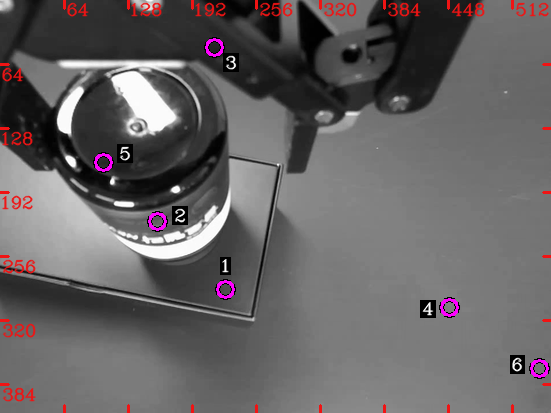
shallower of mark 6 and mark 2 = Mark 2
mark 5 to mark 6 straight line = 33.9 centimetres
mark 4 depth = 33.2 centimetres
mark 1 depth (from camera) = 24.7 centimetres
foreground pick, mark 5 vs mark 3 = Mark 3
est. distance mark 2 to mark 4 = 26.0 centimetres
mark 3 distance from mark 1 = 18.5 centimetres
